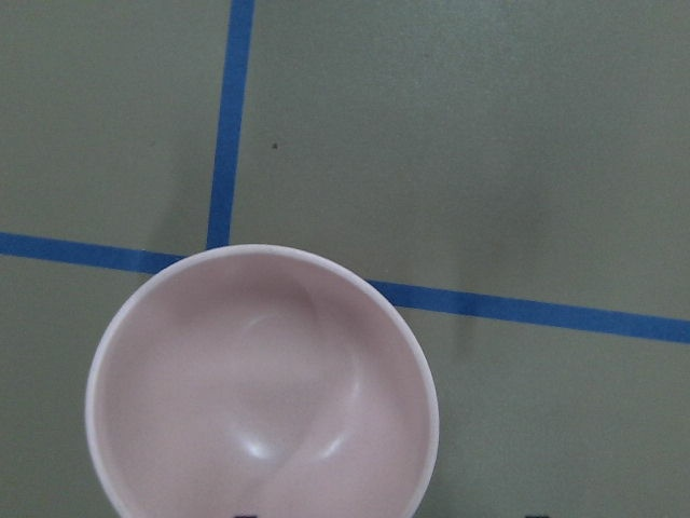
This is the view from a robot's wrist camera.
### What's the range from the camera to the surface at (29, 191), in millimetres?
224 millimetres

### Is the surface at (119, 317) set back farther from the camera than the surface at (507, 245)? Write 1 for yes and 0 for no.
0

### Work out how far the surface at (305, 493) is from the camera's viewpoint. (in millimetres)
201 millimetres

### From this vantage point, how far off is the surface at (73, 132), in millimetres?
220 millimetres

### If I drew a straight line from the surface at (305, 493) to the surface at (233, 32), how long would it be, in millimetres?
194 millimetres

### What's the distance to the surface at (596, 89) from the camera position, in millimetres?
205 millimetres

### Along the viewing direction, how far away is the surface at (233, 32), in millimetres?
212 millimetres

